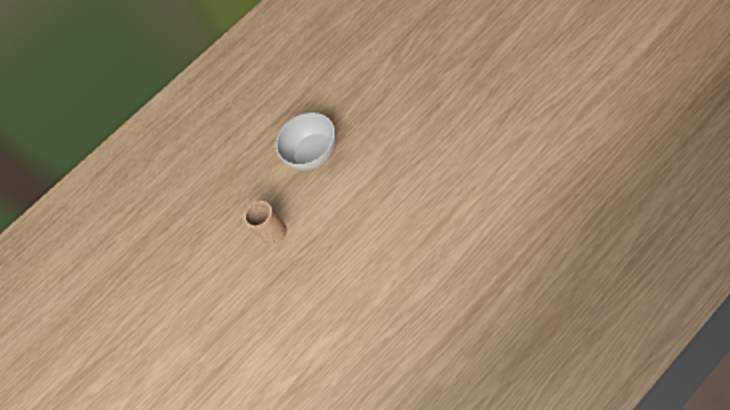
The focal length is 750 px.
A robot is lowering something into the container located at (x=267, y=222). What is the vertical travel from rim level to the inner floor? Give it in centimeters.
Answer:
4.7 centimetres.
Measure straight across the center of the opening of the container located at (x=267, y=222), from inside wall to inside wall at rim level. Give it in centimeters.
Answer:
3.1 centimetres.
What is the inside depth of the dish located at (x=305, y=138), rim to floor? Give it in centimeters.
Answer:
3.1 centimetres.
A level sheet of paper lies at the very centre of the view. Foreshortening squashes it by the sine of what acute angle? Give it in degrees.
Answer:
57 deg.
